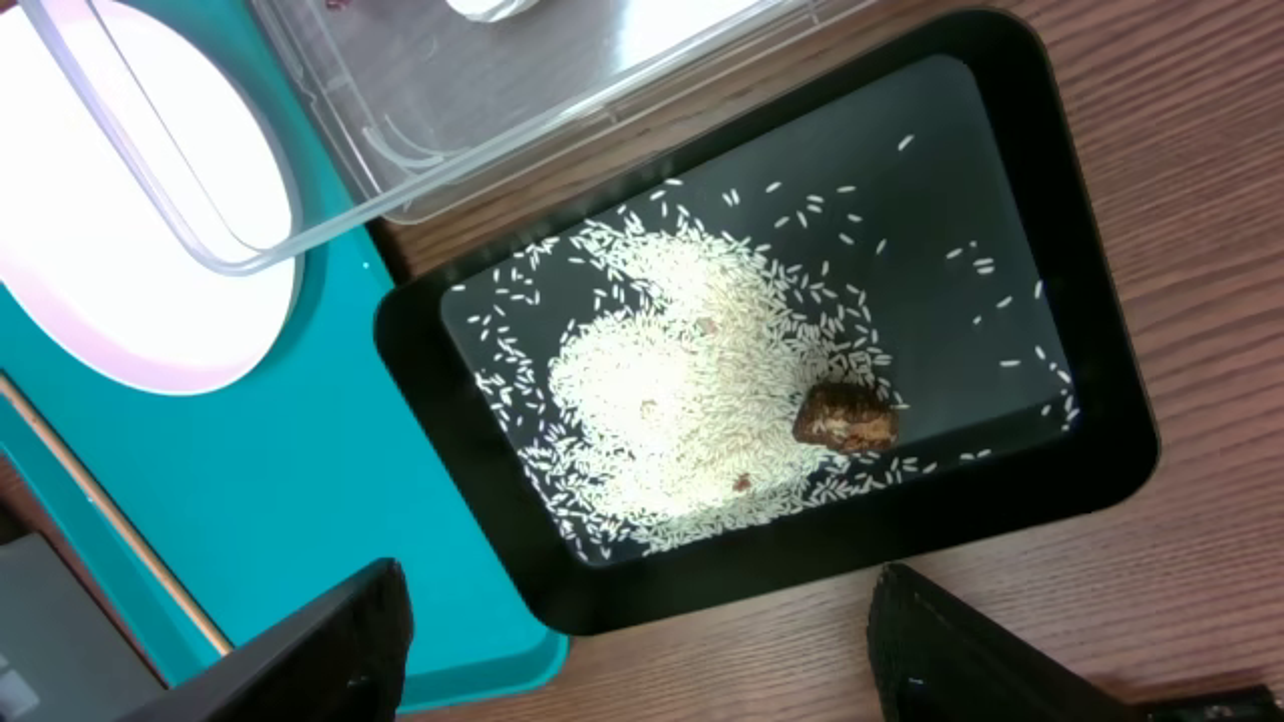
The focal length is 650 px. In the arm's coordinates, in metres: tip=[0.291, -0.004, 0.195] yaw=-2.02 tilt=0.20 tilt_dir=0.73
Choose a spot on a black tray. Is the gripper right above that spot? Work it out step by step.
Black tray: at (984, 183)
Where the gripper would land: (726, 282)
Gap right in the image: about 0.095 m
Gap up in the image: about 0.045 m
Image right, in the arm's axes = (cos(yaw), sin(yaw)) = (cos(-2.02), sin(-2.02)) = (-0.434, -0.901)
Image up, in the arm's axes = (-sin(yaw), cos(yaw)) = (0.901, -0.434)
Move = gap right * image right + gap up * image up = 0.095 * (-0.434, -0.901) + 0.045 * (0.901, -0.434) = (-0.001, -0.105) m
Goal = tip + move = (0.291, -0.004) + (-0.001, -0.105) = (0.290, -0.109) m
Length of the move = sqrt((-0.001)^2 + (-0.105)^2) = 0.105 m
Lined up (within 0.02 m)? 0.105 >= 0.02, so no
